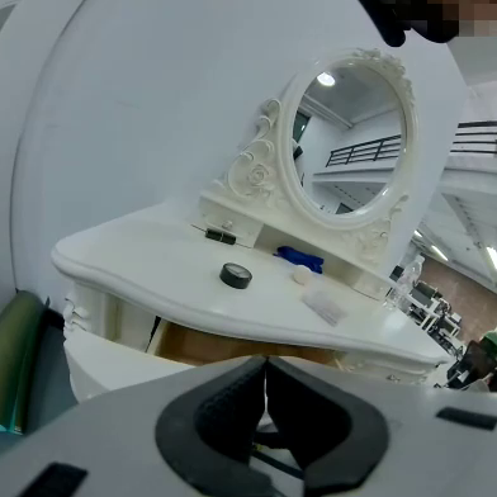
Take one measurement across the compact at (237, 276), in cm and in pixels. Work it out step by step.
True span ≈ 4.8 cm
Endpoints: (221, 270), (250, 282)
Apparent span = √((250 − 221)² + (282 − 270)²) = 31 px
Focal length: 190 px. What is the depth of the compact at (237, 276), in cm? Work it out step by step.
Distance = focal length × true span ÷ apparent span = 190 × 4.8 ÷ 31 = 29.4 cm
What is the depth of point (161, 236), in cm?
33.0
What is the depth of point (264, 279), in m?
0.369
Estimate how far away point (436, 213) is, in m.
3.216
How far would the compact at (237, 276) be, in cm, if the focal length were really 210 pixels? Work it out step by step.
Distance = focal length × true span ÷ apparent span = 210 × 4.8 ÷ 31 = 32.5 cm
